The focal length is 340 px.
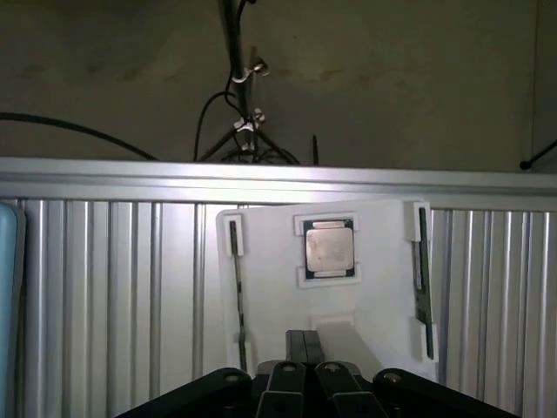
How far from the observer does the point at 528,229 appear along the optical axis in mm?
336

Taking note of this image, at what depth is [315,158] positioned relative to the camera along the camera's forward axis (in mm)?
1164

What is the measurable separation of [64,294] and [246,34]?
3.641 feet

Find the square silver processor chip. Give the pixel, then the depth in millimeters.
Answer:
[328, 248], 301 millimeters

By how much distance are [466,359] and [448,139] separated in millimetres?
1054

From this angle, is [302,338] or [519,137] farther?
[519,137]

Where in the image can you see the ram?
[423,278]

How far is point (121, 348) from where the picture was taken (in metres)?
0.31

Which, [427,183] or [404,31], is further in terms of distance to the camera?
[404,31]

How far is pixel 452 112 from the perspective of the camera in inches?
47.87

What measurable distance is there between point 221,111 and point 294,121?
250 mm

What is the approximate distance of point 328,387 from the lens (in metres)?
0.10

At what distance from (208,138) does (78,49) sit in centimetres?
52.6

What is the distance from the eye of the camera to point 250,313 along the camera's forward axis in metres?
0.31

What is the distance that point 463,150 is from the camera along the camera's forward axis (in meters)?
1.21

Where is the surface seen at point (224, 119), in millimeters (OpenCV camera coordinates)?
(-181, -314, 1154)

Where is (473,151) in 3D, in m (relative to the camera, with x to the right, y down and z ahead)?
(0.698, -0.222, 1.215)

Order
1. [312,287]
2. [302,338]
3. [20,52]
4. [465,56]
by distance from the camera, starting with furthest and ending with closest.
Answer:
1. [465,56]
2. [20,52]
3. [312,287]
4. [302,338]

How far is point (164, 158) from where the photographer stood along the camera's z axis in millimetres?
1137

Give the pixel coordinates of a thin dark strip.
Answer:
[238,278]

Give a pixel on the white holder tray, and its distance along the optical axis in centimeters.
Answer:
[271, 286], 31.1 centimeters
